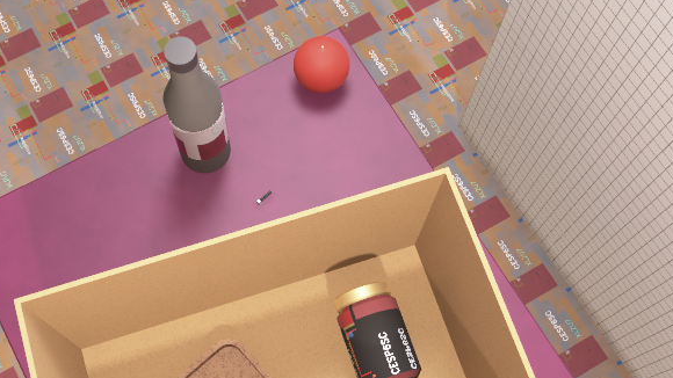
Where along the depth axis is the bottle seen at (195,109), counting from the camera? Answer in a sentence.
=> The depth of the bottle seen at (195,109) is 0.86 m.
I'd like the distance from the camera to pixel (583,205). Answer in a sentence.
=> From the viewpoint of this photo, pixel (583,205) is 1.44 m away.
Judging from the image, how far is the jar seen at (376,337) from the bottle seen at (195,109)? Answer in a sentence.
=> The vector from the jar seen at (376,337) to the bottle seen at (195,109) has a length of 0.30 m.
As seen in the photo, which lies farther from the camera: pixel (642,195) or the jar seen at (376,337)? Answer in a sentence.
=> Between pixel (642,195) and the jar seen at (376,337), the object deeper in the scene is pixel (642,195).
